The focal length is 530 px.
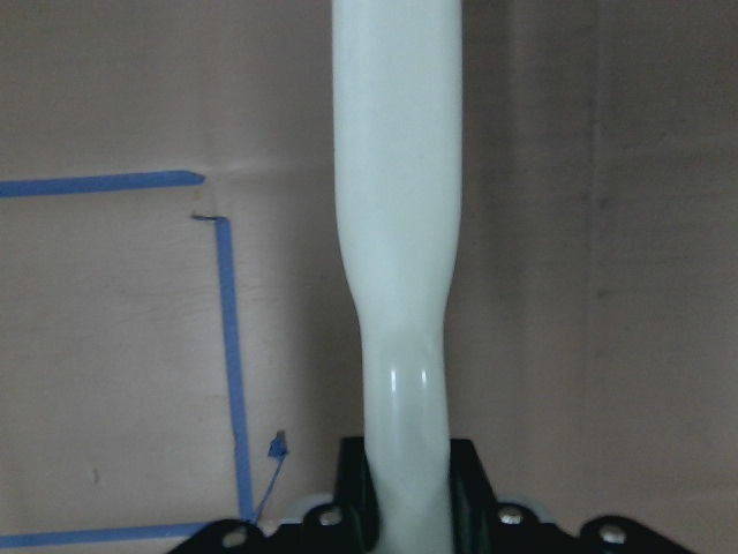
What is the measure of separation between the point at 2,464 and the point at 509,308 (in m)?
0.362

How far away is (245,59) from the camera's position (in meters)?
0.326

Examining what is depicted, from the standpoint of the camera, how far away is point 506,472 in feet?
1.223

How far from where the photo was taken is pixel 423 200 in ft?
0.512

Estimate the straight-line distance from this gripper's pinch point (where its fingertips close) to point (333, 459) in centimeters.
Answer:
22.4

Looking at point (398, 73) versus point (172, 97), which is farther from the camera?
point (172, 97)

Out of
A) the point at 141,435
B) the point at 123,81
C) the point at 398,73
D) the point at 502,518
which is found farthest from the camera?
the point at 141,435

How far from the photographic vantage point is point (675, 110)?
0.335 meters

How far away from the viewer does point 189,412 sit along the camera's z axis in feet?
1.190

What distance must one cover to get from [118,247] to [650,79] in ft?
1.157

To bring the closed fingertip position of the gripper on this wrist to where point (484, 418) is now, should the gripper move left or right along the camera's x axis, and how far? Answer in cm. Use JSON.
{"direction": "right", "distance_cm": 6.5}

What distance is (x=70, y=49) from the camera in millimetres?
323

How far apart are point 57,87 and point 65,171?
5.1 cm

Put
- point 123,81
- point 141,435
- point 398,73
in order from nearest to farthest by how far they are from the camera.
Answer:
point 398,73 < point 123,81 < point 141,435

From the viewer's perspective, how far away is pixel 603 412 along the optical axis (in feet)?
1.205

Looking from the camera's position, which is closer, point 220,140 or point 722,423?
point 220,140

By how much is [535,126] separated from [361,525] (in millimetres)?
283

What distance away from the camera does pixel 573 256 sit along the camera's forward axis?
0.350m

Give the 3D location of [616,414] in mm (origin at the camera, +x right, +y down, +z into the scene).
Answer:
(168, 93, 368)

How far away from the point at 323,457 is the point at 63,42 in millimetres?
311

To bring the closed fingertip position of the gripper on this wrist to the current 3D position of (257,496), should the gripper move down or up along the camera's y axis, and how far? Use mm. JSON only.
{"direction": "down", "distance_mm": 94}

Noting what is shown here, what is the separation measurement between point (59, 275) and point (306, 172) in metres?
0.174

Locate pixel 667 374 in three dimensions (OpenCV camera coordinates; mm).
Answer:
(201, 65, 364)

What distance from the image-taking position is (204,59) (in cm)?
32.6

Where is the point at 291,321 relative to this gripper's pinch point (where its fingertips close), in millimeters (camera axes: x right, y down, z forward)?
(-66, -30, 193)

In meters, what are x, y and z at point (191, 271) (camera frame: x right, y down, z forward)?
(-0.117, -0.005, 0.347)

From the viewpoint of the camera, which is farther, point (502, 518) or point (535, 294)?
point (535, 294)
